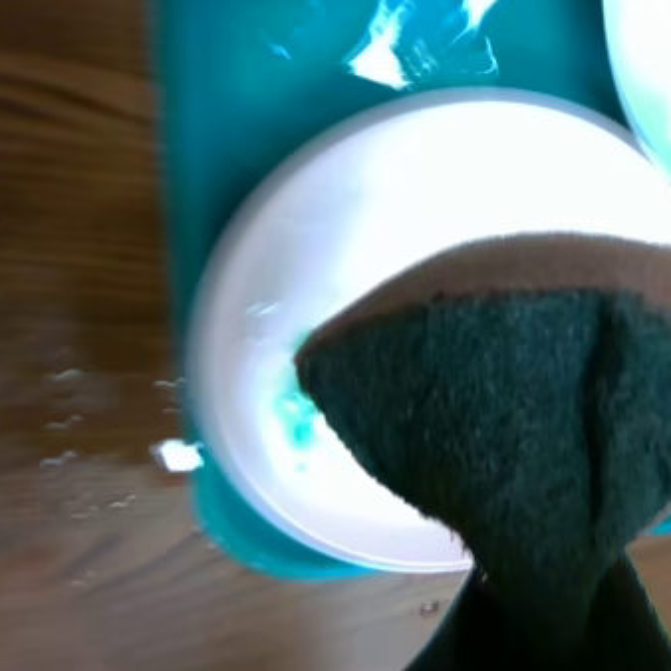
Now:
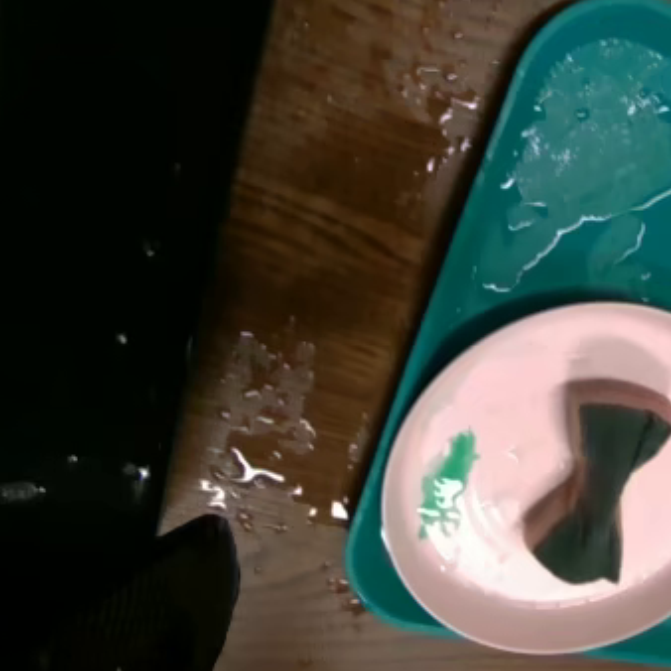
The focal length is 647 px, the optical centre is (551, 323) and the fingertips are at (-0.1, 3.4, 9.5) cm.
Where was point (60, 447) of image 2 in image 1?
out of view
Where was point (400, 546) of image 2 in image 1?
[269, 489]
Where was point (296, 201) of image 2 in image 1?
out of view
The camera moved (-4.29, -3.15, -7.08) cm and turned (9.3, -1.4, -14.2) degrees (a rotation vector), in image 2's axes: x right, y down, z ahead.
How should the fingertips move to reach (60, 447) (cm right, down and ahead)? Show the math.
In image 1: out of view, so can't triangulate
Depth ≈ 25.8 cm
Right of the camera ≈ -19.9 cm
Down from the camera ≈ 5.0 cm
From the fingertips = (right, down, depth) − fingertips = (-19.9, 5.0, 25.8) − (-0.1, 3.4, 9.5) = (-19.8, 1.6, 16.3) cm
Between the fingers? no
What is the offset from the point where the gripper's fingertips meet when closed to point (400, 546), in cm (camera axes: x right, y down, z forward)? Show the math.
In image 1: (269, 489)
Lens distortion: small
With the camera's turn undone = (269, 489) rotated by (-9.3, 1.4, 14.2) degrees = (228, 526)
Shift in x = 228 − 400 = -172 px
Pixels from centre = 228 − 551 = -323 px
Depth = (focal length × move right − pixels from centre × move ahead) ÷ shift = (647 × (-4.29) − (-323) × (-7.08)) ÷ (-172) = (-2775.63 − 2286.84) ÷ (-172) = -5062.47 ÷ (-172) = 29.4 cm
Right of the camera = (x − centre x) × depth ÷ focal length = (400 − 551) × 29.4 ÷ 647 = -6.9 cm
Down from the camera = (y − centre y) × depth ÷ focal length = (546 − 323) × 29.4 ÷ 647 = 10.1 cm
From the fingertips = (right, down, depth) − fingertips = (-6.9, 10.1, 29.4) − (-0.1, 3.4, 9.5) = (-6.8, 6.7, 19.9) cm
Between the fingers? no
